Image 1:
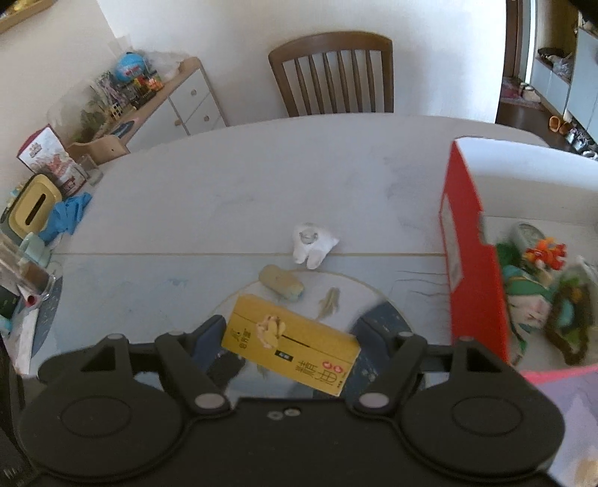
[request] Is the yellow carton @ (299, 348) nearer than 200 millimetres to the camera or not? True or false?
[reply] True.
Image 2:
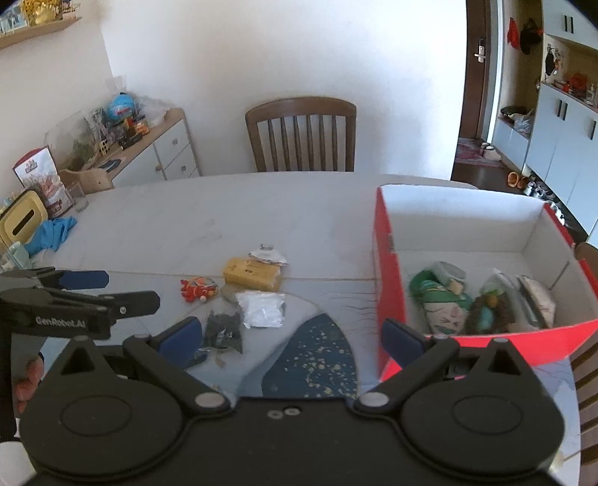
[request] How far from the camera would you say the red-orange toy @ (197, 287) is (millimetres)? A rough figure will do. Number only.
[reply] 364
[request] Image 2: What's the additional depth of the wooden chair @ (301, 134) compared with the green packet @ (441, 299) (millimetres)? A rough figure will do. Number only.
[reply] 846
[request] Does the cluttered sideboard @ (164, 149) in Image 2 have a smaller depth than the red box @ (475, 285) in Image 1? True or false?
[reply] False.
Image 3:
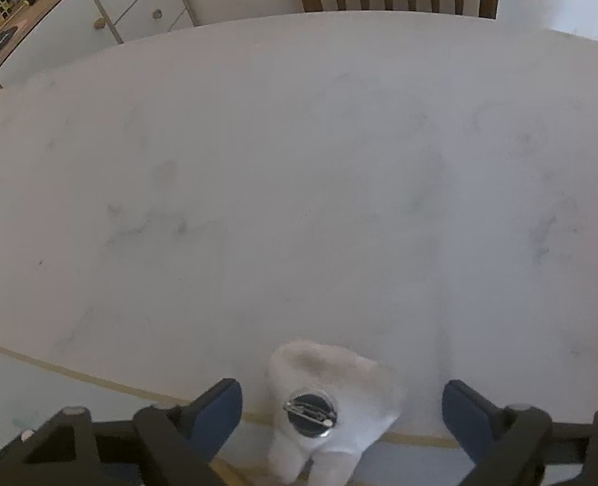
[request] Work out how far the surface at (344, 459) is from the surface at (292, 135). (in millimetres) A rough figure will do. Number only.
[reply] 178
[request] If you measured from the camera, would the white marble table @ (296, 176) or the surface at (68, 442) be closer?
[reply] surface at (68, 442)
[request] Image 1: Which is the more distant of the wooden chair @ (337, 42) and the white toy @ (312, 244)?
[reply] wooden chair
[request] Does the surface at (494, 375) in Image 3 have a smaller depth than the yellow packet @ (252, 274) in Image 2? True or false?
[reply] True.
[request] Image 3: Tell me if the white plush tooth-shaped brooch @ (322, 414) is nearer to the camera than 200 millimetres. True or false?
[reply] True.
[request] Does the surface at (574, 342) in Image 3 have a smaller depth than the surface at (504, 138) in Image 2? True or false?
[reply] True.
